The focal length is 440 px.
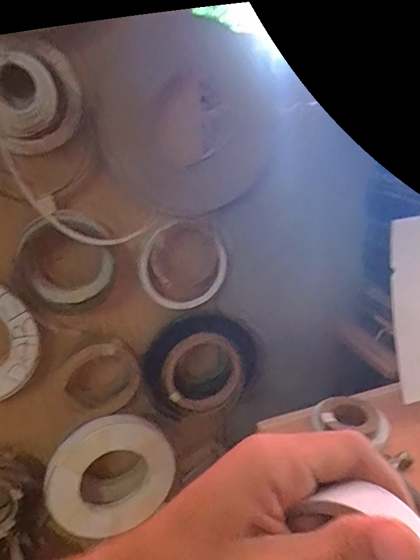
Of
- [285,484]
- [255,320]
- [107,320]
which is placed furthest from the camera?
[255,320]

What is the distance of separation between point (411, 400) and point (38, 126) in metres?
0.858

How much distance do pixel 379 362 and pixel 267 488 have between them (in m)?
0.937

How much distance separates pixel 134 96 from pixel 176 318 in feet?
1.540

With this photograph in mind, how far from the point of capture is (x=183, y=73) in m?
0.886

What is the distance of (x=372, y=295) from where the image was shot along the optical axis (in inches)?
42.74

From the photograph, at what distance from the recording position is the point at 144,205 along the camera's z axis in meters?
0.909

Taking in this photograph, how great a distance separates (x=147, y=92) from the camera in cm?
86.4

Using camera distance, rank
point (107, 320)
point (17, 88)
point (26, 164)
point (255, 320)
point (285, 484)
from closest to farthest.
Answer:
point (285, 484), point (17, 88), point (26, 164), point (107, 320), point (255, 320)

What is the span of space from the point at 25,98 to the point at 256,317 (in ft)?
2.179

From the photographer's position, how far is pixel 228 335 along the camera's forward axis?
3.454 feet

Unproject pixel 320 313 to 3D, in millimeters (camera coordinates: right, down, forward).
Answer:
(276, 84, 1092)

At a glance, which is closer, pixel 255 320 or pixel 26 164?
pixel 26 164

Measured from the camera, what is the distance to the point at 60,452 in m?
0.928

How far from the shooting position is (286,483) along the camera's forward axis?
184 millimetres

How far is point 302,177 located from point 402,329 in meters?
0.426

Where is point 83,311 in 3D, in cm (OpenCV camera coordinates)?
(-25.6, 6.5, 89.0)

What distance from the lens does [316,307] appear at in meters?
1.090

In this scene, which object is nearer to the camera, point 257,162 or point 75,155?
point 75,155

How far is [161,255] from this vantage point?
3.073ft

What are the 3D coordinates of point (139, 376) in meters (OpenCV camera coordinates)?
(-0.160, 0.220, 0.994)

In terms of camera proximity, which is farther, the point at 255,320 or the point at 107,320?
the point at 255,320

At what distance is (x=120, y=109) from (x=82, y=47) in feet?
0.397
